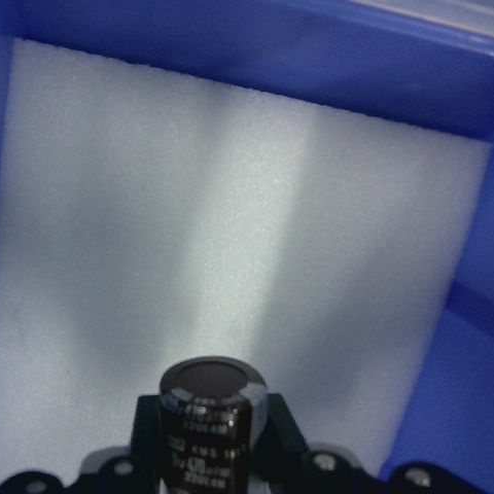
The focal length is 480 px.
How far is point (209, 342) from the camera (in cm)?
21.8
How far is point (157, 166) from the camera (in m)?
0.197
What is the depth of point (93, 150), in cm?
19.5
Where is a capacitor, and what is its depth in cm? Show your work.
Location: (214, 396)
Endpoints: (161, 425), (265, 425)
Size in the image = 265 − 161 = 104 px
Physical size ≈ 2.9 cm
Distance from the camera = focal length × physical size ÷ size in the image = 480 × 2.9 ÷ 104 = 13.4 cm
